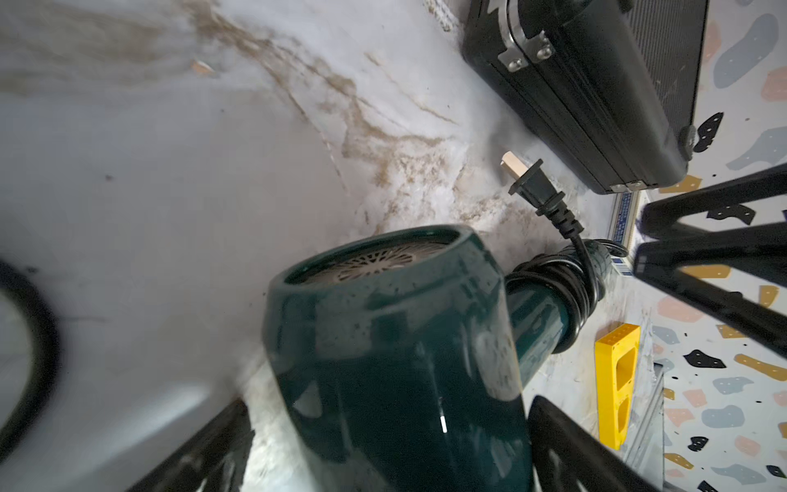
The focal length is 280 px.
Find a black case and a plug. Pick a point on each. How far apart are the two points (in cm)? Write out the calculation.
Black case: pixel (572, 65), depth ≈ 13.4 cm
Plug: pixel (534, 187), depth ≈ 15.3 cm
Difference across the image ≈ 5.1 cm
Depth difference = 15.3 − 13.4 = 1.9 cm
Straight-line distance = √(difference across the image² + depth difference²) = √(5.1² + 1.9²) = 5.4 cm
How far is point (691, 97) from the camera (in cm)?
19.2
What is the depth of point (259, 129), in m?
0.093
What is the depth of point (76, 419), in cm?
7.2
